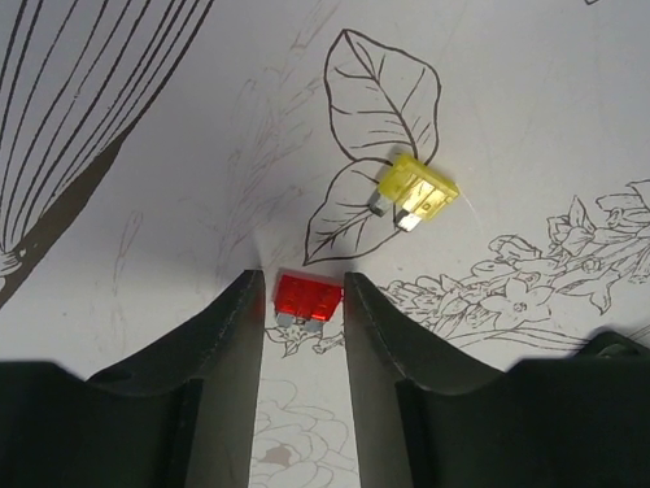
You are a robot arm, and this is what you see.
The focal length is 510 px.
[request] Estimate the real-world distance between pixel 466,268 and pixel 501,349. Tell me briefly.
[reply] About 38 mm.
[request] Estimate the real-world distance between pixel 284,200 and pixel 228,323. Tell me briefly.
[reply] About 48 mm.
[request] Estimate the real-world distance between pixel 293,275 and pixel 213,190. Tell me briefly.
[reply] About 36 mm.
[request] Depth-wise, which is further back, pixel 213,190 or pixel 228,323? Tell me briefly.
[reply] Farther: pixel 213,190
